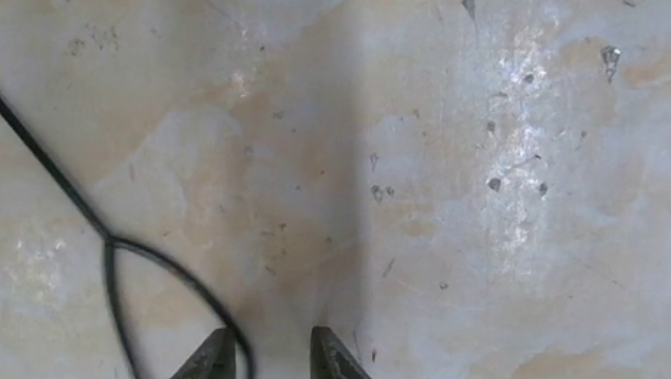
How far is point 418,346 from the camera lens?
0.486ft

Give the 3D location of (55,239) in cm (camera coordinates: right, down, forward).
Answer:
(-6.7, 1.2, 14.3)

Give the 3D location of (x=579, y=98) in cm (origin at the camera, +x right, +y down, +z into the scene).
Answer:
(4.9, -1.8, 13.1)

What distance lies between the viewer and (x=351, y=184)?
5.41 inches

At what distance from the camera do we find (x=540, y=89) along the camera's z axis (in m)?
0.131

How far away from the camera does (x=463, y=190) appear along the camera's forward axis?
0.137 meters

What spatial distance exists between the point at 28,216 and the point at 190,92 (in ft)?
0.165

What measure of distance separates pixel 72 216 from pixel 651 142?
0.127 m

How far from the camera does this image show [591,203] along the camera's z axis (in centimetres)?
13.7

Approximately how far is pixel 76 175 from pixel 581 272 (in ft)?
0.380

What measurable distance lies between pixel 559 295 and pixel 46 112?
0.122 m

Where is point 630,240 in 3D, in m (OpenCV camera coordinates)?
(0.064, 0.011, 0.139)

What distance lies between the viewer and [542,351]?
0.147m

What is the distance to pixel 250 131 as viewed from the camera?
13.5 cm

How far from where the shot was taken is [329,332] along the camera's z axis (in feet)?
0.453

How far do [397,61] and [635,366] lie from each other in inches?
3.58

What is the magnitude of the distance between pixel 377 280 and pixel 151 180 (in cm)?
5.6

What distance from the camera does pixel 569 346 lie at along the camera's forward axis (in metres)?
0.147
